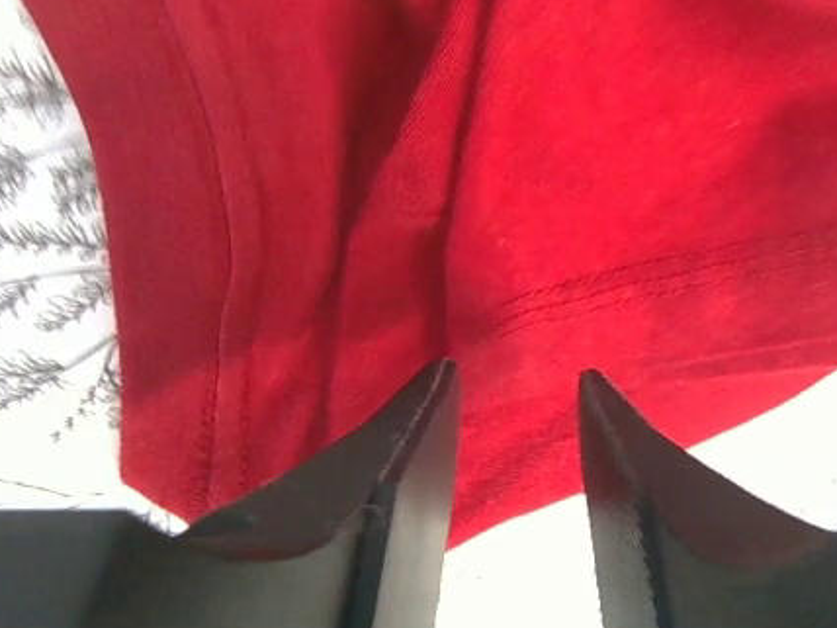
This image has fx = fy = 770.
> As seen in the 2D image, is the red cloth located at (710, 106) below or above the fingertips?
Above
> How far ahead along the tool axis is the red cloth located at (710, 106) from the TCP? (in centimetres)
Approx. 4.8 centimetres
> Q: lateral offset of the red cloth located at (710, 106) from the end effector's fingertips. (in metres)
Right 0.041 metres
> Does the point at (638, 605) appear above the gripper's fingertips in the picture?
No
